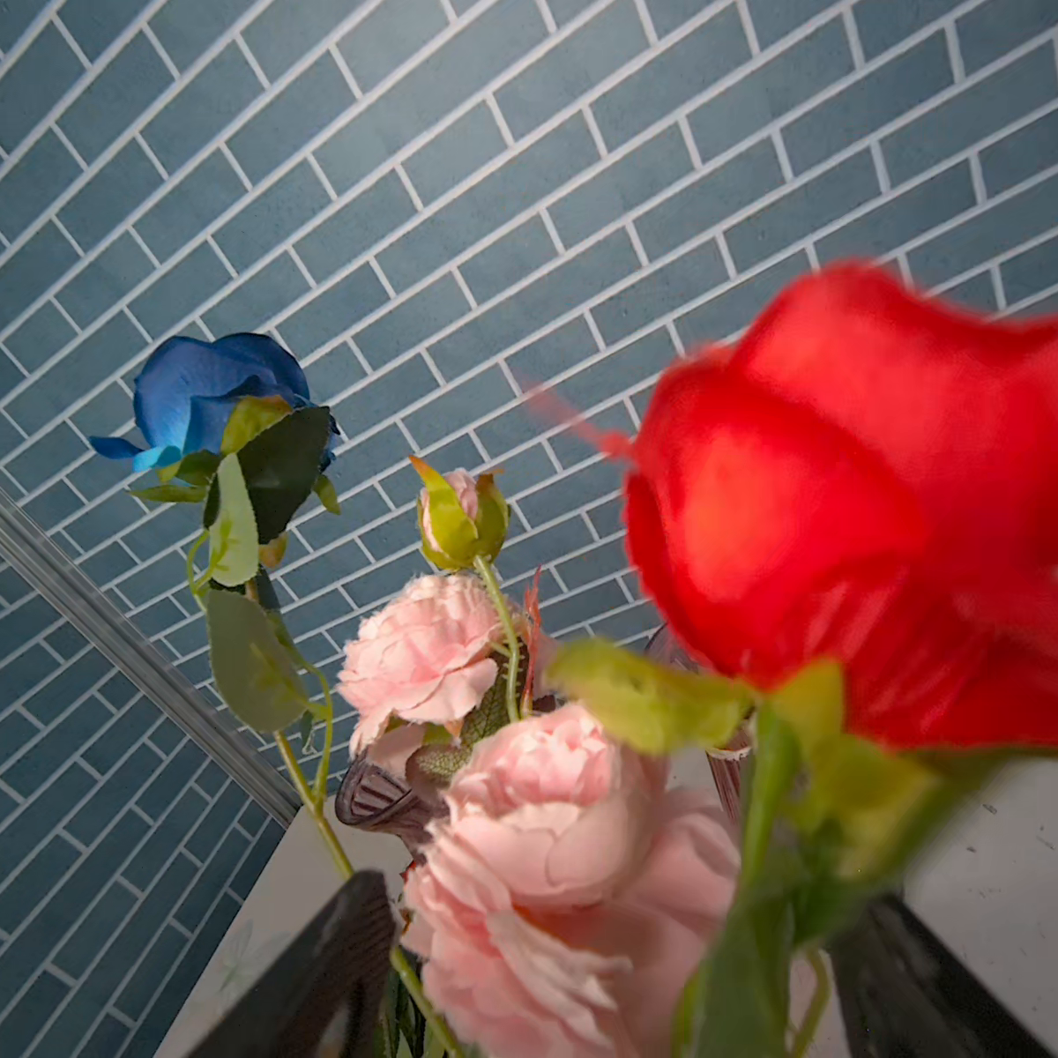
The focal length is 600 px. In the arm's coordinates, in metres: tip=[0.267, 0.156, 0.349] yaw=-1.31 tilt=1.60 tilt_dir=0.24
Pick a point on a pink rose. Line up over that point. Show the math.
Pink rose: pixel (418, 674)
Where the gripper would land: (646, 963)
Offset right in the picture ~ -0.059 m
Offset up in the picture ~ 0.090 m
Picture right, in the arm's axes = (cos(yaw), sin(yaw)) = (cos(-1.31), sin(-1.31)) = (0.258, -0.966)
Picture up, in the arm's axes = (-sin(yaw), cos(yaw)) = (0.966, 0.258)
Move = offset right * picture right + offset up * picture up = -0.059 * (0.258, -0.966) + 0.090 * (0.966, 0.258) = (0.072, 0.080) m
New position = tip + move = (0.267, 0.156) + (0.072, 0.080) = (0.339, 0.236) m
Length of the move = sqrt(0.072**2 + 0.080**2) = 0.108 m
Lined up before moving (within 0.02 m)? 0.108 >= 0.02, so no
